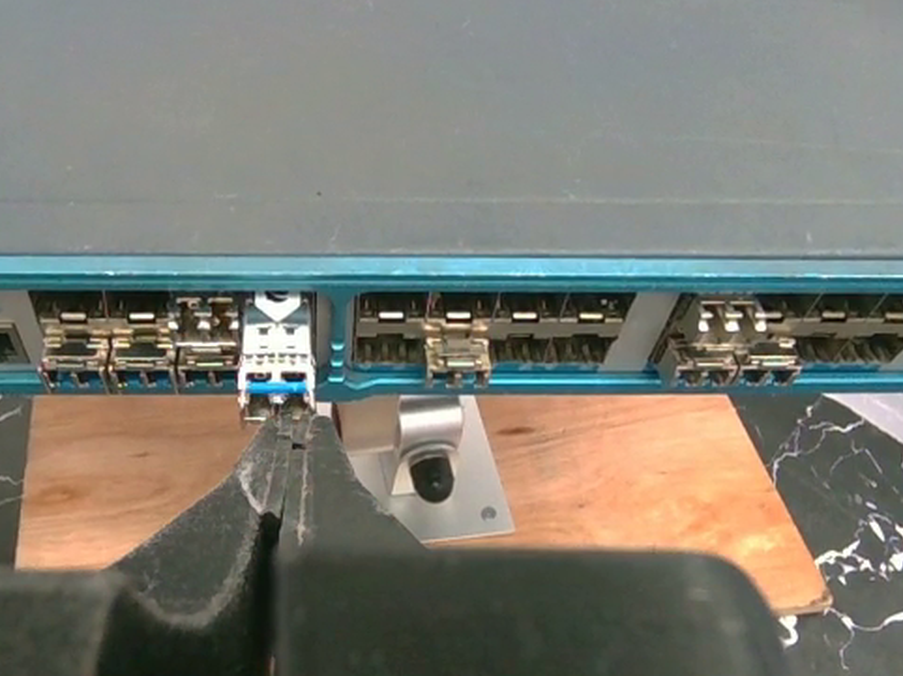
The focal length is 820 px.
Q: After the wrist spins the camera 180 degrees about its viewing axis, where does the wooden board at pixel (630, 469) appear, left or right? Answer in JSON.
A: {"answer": "left"}
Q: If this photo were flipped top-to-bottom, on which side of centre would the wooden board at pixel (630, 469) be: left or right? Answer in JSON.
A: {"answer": "right"}
